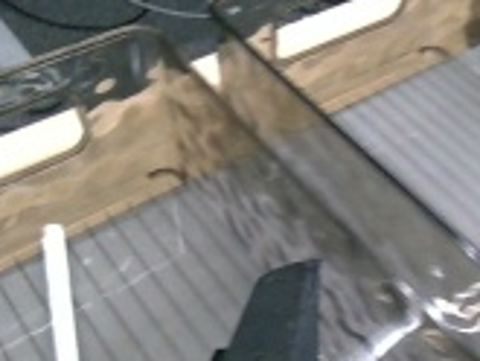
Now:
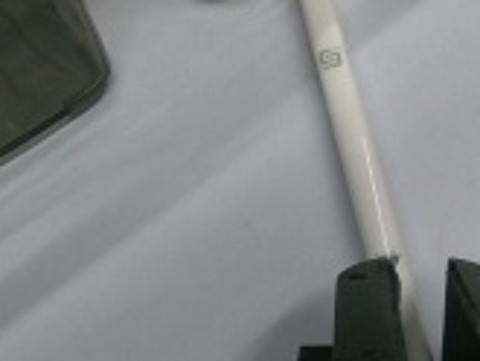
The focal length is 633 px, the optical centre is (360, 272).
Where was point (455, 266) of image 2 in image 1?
on the gripper
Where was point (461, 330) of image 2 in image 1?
on the gripper
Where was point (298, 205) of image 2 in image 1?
out of view
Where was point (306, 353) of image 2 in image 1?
on the gripper
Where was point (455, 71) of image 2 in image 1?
out of view
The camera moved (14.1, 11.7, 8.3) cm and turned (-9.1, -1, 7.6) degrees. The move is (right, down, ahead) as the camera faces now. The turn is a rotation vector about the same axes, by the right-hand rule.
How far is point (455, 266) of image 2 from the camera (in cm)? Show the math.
Match in image 1: it moves with the camera, so can't triangulate
Depth by eye ≈ 9.4 cm
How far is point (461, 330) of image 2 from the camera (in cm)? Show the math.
Match in image 1: it moves with the camera, so can't triangulate
Depth by eye ≈ 8.6 cm
